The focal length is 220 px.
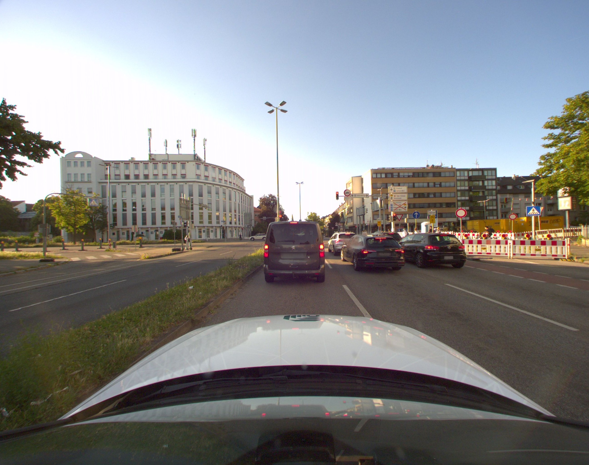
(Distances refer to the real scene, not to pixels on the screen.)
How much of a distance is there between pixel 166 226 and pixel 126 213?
10273mm

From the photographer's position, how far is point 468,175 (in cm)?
6083

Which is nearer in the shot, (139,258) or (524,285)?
(524,285)

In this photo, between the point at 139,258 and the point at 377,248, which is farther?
the point at 139,258

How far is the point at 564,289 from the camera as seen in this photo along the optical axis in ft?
18.3

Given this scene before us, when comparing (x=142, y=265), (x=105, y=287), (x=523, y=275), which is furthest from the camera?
(x=142, y=265)

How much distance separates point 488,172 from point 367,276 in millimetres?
75409

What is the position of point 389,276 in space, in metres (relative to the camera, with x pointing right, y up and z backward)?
(3.12, -1.52, -7.56)

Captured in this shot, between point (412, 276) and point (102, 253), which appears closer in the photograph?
point (412, 276)

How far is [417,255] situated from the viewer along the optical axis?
9.47 meters

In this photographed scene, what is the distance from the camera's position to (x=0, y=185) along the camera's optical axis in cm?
1141

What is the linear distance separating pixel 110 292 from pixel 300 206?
51.8 metres

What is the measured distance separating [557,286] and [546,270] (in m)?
3.31

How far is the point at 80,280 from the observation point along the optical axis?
8.24 metres

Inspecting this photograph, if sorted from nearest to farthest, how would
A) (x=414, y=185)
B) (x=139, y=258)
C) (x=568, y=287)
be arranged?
(x=568, y=287), (x=139, y=258), (x=414, y=185)

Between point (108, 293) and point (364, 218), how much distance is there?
66063mm

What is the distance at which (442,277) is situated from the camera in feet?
23.8

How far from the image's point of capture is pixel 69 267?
13848mm

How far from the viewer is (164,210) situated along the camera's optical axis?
189ft

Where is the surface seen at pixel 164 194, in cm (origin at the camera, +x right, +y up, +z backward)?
(-3508, 939, -5765)

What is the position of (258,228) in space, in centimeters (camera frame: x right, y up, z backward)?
(-1442, 89, -7918)

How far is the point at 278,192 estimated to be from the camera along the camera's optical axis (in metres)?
22.2

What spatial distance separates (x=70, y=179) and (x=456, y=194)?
100294mm
